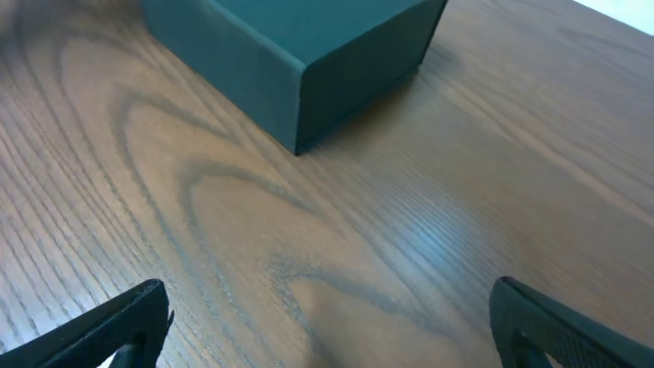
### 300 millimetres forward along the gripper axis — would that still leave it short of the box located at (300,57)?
no

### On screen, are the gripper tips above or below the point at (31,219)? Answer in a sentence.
The gripper tips appear below the point at (31,219) in the frame.

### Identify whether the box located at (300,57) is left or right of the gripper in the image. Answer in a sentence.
Relative to my fingers, the box located at (300,57) is on my left.

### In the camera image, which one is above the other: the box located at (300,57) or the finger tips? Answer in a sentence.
The box located at (300,57) appears above the finger tips in the camera image.

